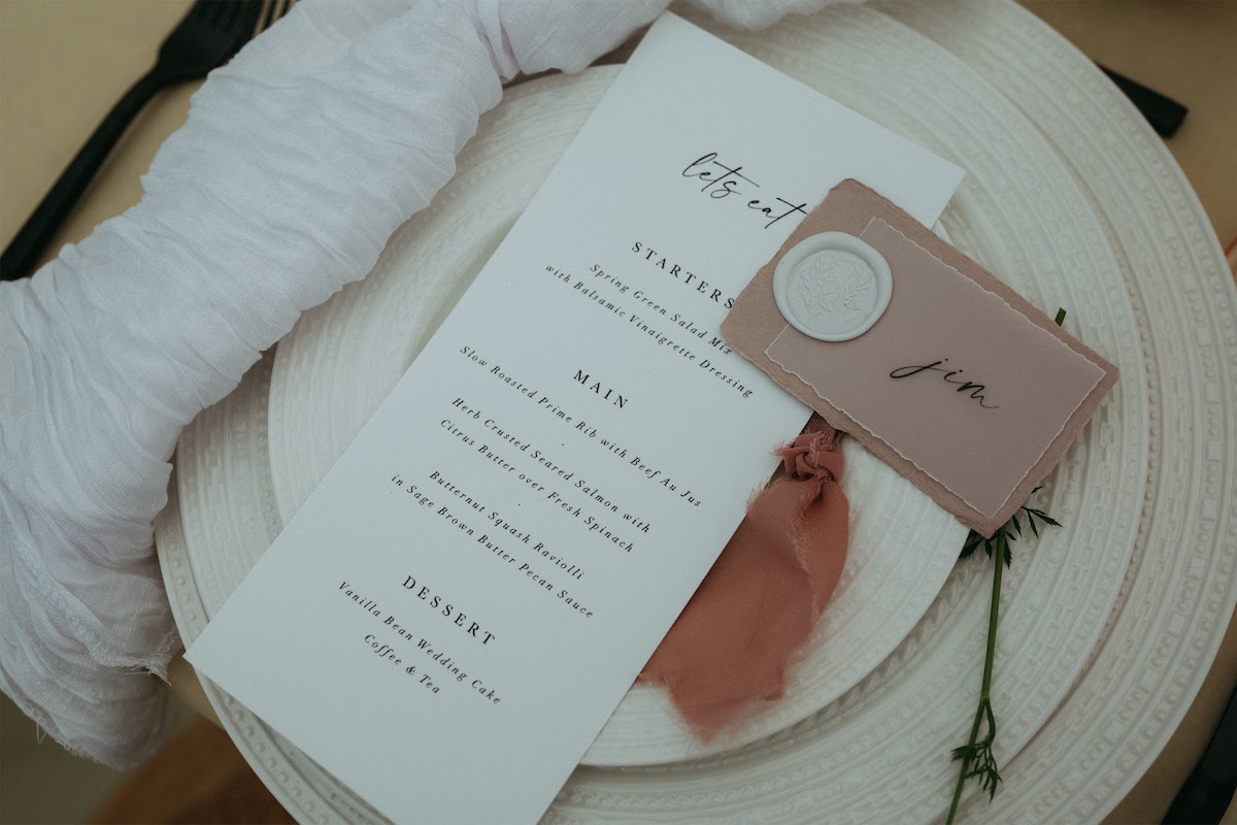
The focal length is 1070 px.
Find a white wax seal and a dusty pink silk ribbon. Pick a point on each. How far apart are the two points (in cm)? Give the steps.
White wax seal: pixel (833, 286), depth ~ 29.9 cm
Dusty pink silk ribbon: pixel (761, 591), depth ~ 28.7 cm
Offset in the image plane ~ 8.6 cm
Depth offset = 29.9 - 28.7 = 1.2 cm
Straight-line distance = sqrt(offset in the image plane**2 + depth offset**2) = sqrt(8.6**2 + 1.2**2) = 8.7 cm
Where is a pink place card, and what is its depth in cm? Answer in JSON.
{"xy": [917, 355], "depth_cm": 29.1}
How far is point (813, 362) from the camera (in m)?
0.295
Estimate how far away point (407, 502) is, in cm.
29.9
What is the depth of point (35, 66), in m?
0.398
